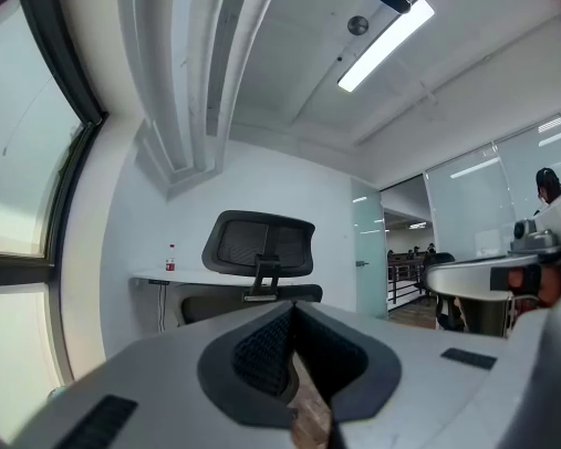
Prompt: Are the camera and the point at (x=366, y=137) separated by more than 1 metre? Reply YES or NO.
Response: YES

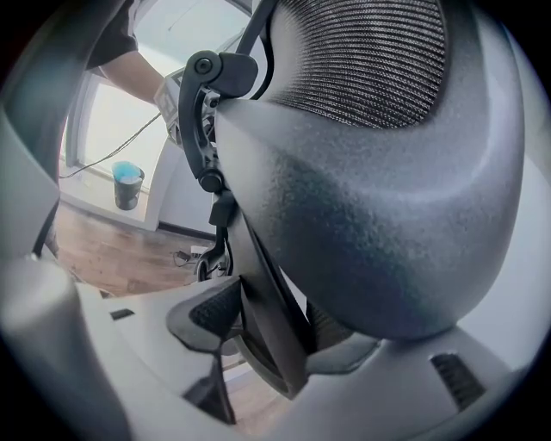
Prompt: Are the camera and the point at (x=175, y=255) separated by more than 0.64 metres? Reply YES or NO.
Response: YES

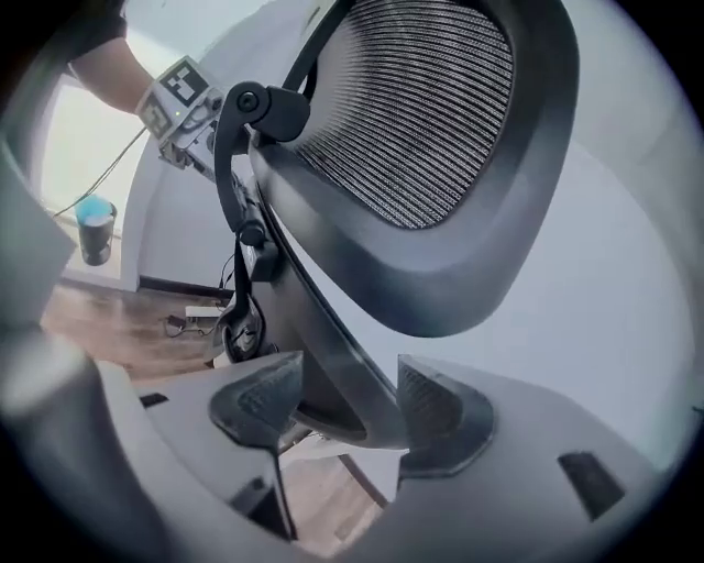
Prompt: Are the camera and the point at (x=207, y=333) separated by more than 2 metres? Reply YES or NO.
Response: NO

